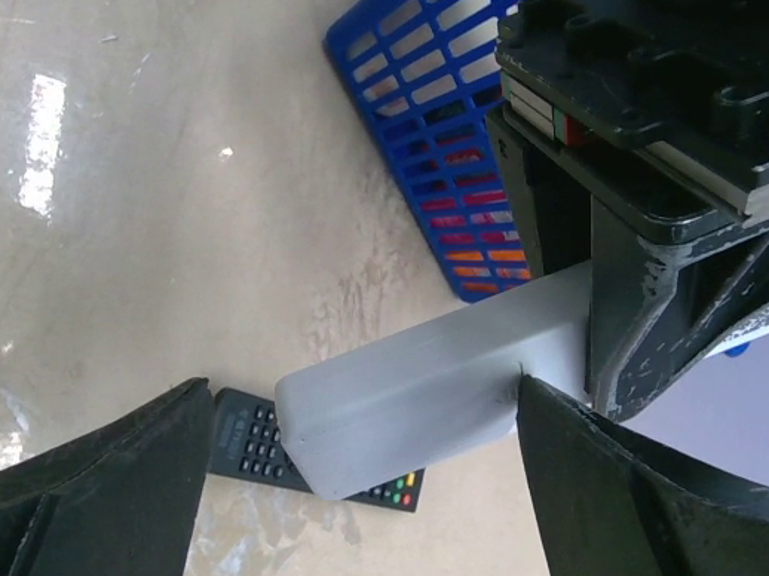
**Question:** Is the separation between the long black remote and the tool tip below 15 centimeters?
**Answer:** no

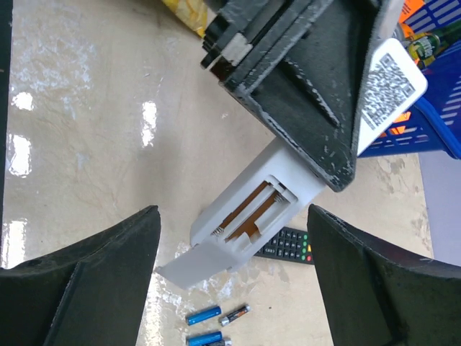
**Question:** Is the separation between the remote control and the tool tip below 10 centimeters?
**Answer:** no

